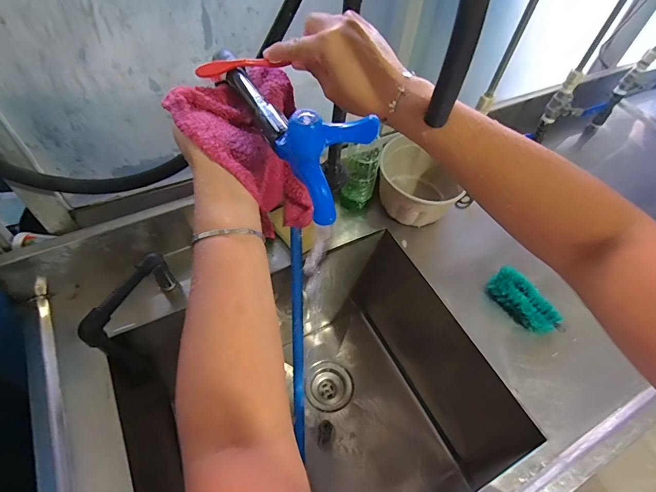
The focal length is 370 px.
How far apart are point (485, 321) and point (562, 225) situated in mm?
374

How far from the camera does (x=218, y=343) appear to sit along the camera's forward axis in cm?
27.3

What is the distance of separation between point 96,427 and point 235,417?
410 millimetres

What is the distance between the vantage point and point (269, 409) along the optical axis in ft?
0.894

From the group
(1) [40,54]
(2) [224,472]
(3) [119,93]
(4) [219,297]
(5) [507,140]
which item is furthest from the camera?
(3) [119,93]

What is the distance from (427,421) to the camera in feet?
2.832

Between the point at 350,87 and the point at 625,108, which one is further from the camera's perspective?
the point at 625,108

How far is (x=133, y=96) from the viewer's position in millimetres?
585

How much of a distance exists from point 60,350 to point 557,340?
0.783 m

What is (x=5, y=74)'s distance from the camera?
0.493m

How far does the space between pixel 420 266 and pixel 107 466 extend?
0.574 metres

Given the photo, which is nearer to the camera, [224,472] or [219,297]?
[224,472]

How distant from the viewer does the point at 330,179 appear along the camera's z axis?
1.985 ft

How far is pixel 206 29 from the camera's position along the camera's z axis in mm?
562

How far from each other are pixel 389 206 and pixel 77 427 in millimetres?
611

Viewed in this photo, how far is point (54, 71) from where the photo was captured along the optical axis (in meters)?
0.516

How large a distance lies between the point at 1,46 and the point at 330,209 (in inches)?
19.34

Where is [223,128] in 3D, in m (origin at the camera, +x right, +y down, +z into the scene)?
(-0.095, -0.106, 0.339)

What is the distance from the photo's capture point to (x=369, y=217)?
76.4cm

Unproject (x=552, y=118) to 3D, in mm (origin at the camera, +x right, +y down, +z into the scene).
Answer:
(491, -280, 819)

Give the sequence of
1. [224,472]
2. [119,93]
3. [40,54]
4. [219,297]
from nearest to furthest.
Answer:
[224,472] → [219,297] → [40,54] → [119,93]

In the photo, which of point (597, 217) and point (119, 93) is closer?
point (597, 217)

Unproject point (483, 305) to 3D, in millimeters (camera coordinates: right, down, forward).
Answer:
(273, 105, 660)
